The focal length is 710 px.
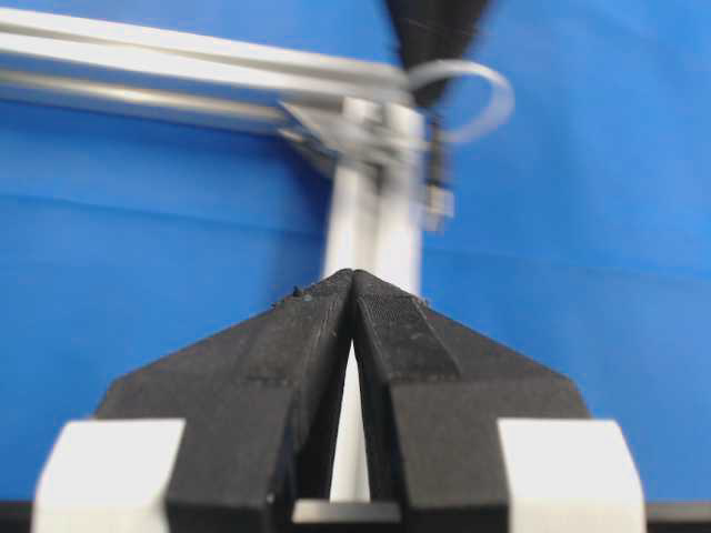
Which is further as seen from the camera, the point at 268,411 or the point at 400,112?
the point at 400,112

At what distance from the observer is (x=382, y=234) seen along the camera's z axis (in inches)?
10.69

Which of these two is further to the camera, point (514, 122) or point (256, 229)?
point (514, 122)

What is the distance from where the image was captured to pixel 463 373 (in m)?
0.078

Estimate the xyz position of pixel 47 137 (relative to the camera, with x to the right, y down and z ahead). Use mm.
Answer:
(-130, -55, 311)

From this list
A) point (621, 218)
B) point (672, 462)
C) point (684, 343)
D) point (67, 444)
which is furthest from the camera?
point (621, 218)

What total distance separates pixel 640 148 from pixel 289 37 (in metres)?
0.194

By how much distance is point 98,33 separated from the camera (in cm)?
31.6

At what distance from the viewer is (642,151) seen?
0.365m

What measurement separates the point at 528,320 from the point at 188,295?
0.441ft

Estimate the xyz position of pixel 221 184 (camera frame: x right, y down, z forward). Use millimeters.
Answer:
(-53, -34, 307)

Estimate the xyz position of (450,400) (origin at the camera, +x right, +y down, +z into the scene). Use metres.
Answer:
(0.011, 0.014, 0.071)

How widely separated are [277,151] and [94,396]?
14.1 cm

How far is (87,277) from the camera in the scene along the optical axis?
0.267m

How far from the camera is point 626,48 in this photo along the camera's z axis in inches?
16.70

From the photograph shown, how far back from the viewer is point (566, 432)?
66 mm

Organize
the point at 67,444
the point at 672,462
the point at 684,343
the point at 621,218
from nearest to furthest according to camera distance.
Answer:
the point at 67,444
the point at 672,462
the point at 684,343
the point at 621,218

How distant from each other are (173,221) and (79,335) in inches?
2.49

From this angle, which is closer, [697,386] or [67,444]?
[67,444]

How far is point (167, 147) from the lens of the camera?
31.7 cm

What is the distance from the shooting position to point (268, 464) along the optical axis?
0.063m

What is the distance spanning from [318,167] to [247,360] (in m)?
0.230

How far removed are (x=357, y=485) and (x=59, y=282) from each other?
134 mm
